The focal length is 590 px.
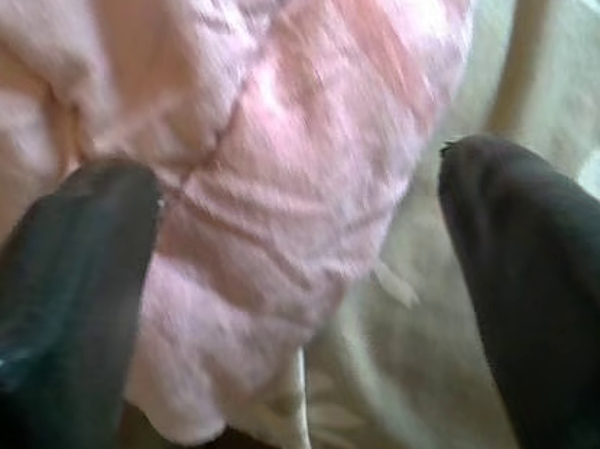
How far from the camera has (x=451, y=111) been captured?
14.9 cm

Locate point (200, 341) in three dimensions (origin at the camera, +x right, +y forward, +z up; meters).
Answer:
(-0.023, 0.130, -0.027)

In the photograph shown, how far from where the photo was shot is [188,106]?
0.12m

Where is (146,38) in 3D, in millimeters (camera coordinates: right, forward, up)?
(-30, 112, 37)

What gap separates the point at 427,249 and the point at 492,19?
0.210ft

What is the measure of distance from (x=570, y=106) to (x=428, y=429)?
0.10m

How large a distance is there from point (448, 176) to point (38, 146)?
8.2 centimetres

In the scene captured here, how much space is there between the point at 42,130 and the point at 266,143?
0.05m

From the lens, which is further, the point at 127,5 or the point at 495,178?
the point at 127,5

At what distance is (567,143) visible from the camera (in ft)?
0.52

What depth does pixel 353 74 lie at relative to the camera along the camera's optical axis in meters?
0.13

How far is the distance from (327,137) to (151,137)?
37 millimetres

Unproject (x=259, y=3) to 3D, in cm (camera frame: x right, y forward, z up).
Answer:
(-0.8, 11.6, 4.5)

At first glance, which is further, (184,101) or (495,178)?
(184,101)

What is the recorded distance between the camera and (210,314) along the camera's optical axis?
0.420ft

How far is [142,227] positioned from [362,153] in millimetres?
56

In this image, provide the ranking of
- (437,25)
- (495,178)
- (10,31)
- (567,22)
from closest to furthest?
(495,178)
(10,31)
(437,25)
(567,22)

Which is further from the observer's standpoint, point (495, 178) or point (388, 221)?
point (388, 221)

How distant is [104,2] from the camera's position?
0.11 meters

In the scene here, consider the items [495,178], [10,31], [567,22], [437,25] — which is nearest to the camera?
[495,178]

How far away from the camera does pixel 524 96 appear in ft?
0.52

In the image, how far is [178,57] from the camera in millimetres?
113

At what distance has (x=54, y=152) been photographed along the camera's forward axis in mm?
118
